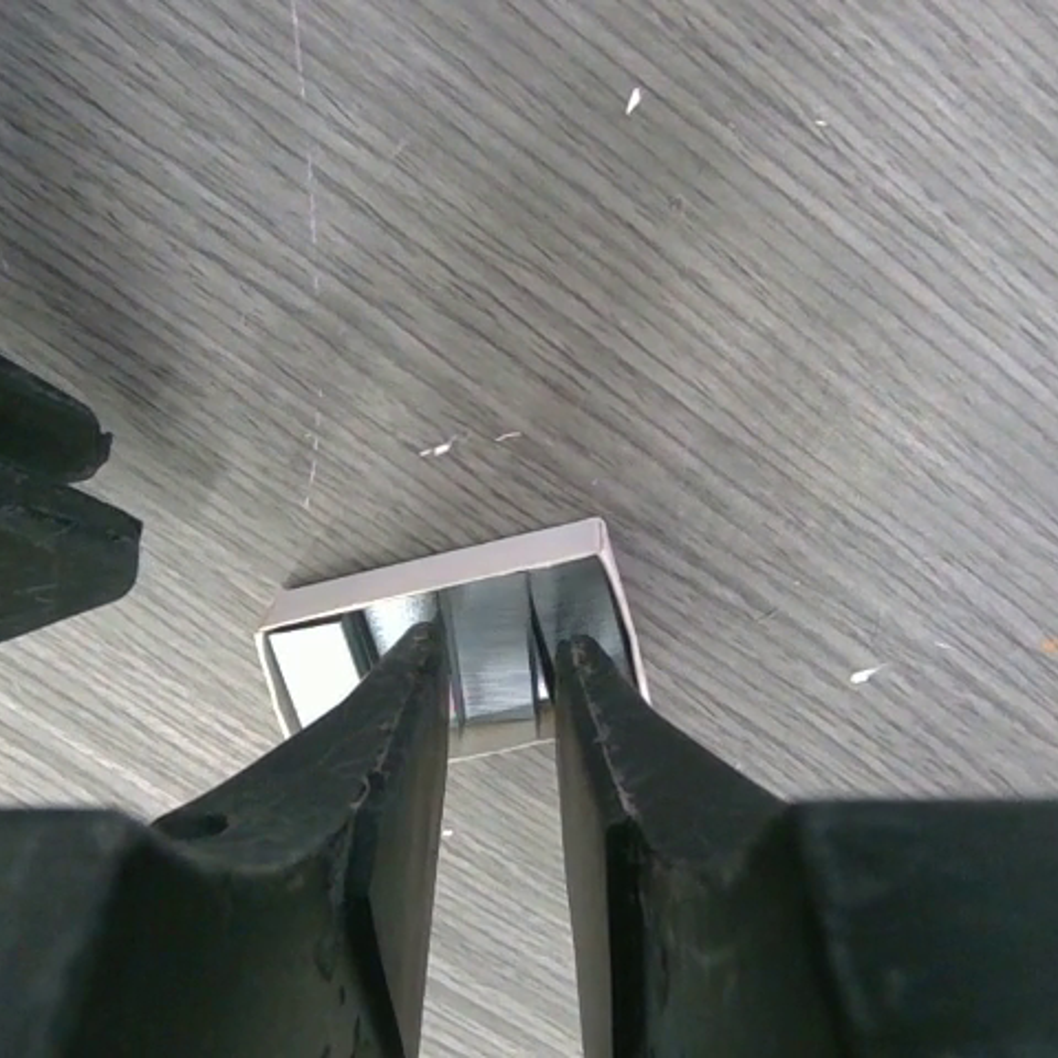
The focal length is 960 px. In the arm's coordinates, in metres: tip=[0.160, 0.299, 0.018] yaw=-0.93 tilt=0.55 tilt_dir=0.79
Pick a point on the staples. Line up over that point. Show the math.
Staples: pixel (499, 587)
Going straight down, the gripper lands at: (498, 656)
Error right in the picture ≈ 0.000 m
Error up in the picture ≈ 0.012 m
Picture right, in the arm's axes = (cos(yaw), sin(yaw)) = (cos(-0.93), sin(-0.93)) = (0.598, -0.802)
Picture up, in the arm's axes = (-sin(yaw), cos(yaw)) = (0.802, 0.598)
Move = error right · picture right + error up · picture up = 0.000 · (0.598, -0.802) + 0.012 · (0.802, 0.598) = (0.010, 0.007) m
Goal = tip + move = (0.160, 0.299) + (0.010, 0.007) = (0.170, 0.306) m
Length of the move = √(0.010² + 0.007²) = 0.012 m
Lined up to begin with (within 0.02 m)? 0.012 < 0.02, so yes
